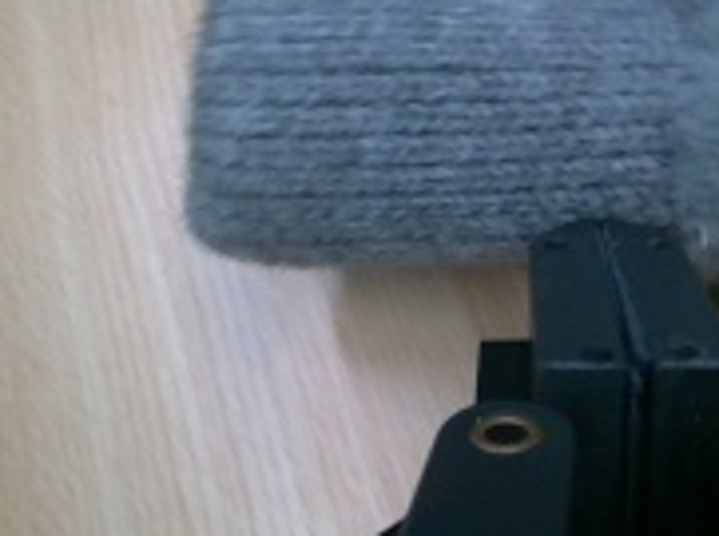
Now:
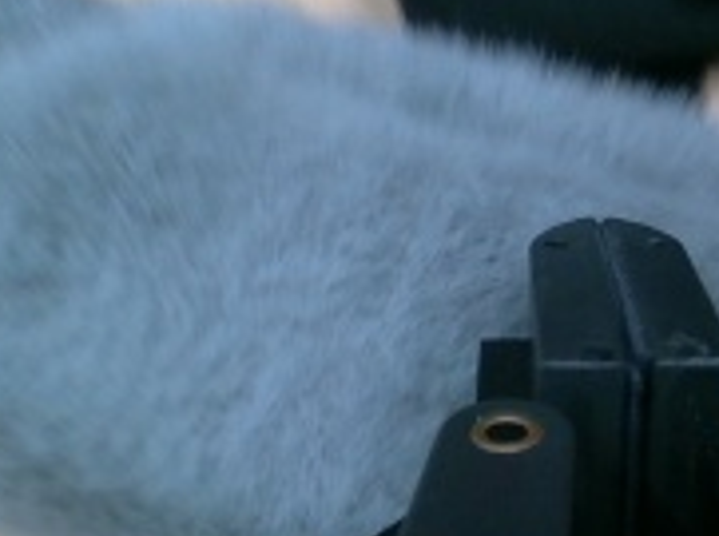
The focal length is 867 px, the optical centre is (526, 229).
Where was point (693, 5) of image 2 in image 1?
out of view
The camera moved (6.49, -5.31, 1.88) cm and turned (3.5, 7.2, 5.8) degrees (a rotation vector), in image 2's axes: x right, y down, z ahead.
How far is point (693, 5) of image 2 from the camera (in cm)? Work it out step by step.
Match in image 1: out of view, so can't triangulate
Estimated depth ~ 14.9 cm
